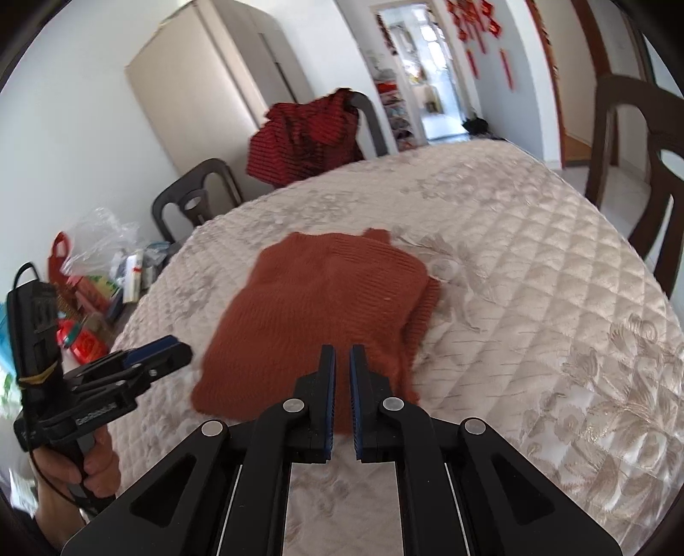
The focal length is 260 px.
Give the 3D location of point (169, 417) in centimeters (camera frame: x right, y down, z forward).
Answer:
(-17.9, 13.5, 20.7)

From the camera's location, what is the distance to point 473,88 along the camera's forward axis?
222.8 centimetres

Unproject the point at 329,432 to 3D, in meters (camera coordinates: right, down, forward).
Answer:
(-0.003, 0.043, 0.070)

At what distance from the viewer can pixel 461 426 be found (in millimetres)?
65

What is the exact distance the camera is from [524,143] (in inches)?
67.98

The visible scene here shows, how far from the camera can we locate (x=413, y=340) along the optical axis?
6.57 inches

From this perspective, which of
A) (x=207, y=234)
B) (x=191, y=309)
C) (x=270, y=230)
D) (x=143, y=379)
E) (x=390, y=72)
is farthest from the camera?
(x=390, y=72)

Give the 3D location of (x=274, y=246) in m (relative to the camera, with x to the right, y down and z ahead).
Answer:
(-0.075, -0.046, 0.290)

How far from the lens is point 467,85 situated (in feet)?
7.329

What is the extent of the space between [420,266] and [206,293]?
31.5cm

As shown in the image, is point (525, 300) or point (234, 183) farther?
point (234, 183)

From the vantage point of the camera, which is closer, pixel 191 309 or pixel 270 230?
pixel 191 309

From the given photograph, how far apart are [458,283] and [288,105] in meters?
0.814

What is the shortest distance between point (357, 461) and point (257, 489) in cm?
10.9

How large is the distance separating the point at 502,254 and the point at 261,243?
344mm

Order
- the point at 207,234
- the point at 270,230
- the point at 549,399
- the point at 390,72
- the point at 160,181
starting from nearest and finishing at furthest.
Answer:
the point at 549,399 → the point at 270,230 → the point at 207,234 → the point at 160,181 → the point at 390,72

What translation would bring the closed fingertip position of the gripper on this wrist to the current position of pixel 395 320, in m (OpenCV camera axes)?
(0.033, -0.016, 0.030)

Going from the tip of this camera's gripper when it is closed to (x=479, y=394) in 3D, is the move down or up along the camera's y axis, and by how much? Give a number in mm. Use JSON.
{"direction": "down", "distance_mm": 28}

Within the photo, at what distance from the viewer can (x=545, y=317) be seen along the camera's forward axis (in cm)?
14.4

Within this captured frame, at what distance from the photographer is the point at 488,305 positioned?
6.84 inches

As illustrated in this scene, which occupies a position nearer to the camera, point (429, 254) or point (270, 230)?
point (429, 254)

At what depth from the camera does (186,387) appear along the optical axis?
231mm

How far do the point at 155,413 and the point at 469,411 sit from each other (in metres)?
0.304

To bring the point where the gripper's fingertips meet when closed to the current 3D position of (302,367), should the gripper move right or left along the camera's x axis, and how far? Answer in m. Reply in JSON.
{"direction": "left", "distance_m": 0.024}

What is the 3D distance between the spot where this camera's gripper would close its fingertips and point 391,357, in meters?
0.031

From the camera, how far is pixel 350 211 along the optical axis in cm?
36.8

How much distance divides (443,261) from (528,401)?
14.3 cm
